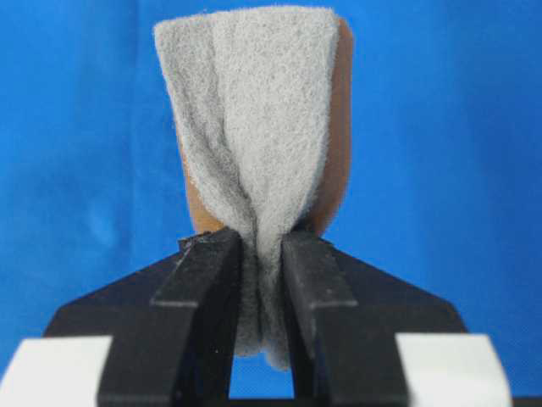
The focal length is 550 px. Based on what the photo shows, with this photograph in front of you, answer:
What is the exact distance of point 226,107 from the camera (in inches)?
6.09

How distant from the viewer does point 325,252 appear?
11.2 centimetres

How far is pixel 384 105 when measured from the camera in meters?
0.351

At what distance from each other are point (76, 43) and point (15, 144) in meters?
0.082

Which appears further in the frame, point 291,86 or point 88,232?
point 88,232

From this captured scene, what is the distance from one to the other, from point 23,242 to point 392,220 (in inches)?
8.61

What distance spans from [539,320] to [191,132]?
0.238 meters

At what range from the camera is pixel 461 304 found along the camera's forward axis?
0.305m

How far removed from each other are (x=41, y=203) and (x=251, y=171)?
225 mm

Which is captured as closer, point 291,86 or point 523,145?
point 291,86

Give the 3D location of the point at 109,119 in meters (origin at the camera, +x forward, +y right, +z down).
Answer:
(0.354, -0.102, -0.059)

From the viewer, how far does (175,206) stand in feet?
1.088

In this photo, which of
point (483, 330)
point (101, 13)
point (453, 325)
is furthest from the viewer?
point (101, 13)

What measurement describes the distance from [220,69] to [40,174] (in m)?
0.228

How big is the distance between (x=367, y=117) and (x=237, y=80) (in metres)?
0.210

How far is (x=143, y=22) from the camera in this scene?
1.248 ft

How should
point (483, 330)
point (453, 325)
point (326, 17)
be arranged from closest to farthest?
1. point (453, 325)
2. point (326, 17)
3. point (483, 330)

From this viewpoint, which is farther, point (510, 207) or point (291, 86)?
point (510, 207)

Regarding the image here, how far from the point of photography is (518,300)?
0.304 m

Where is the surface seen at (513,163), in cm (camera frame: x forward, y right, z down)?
(33.4, 15.0, -2.9)

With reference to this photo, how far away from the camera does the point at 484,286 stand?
308 millimetres

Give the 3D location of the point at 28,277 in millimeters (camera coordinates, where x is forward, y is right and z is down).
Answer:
(318, -138, 38)

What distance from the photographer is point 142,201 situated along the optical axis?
33.3 cm
